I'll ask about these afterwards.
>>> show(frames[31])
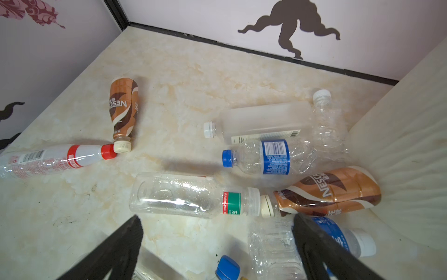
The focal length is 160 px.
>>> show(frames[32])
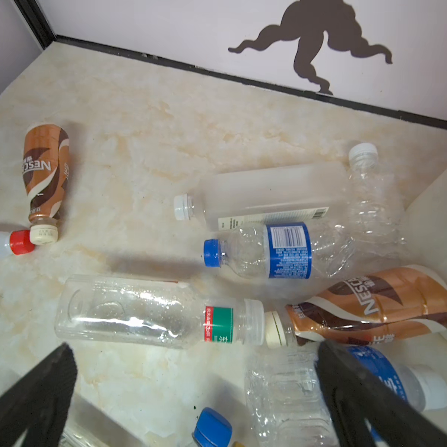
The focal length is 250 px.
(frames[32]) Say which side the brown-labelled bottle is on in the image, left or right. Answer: right
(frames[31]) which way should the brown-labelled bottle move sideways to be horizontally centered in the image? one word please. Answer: left
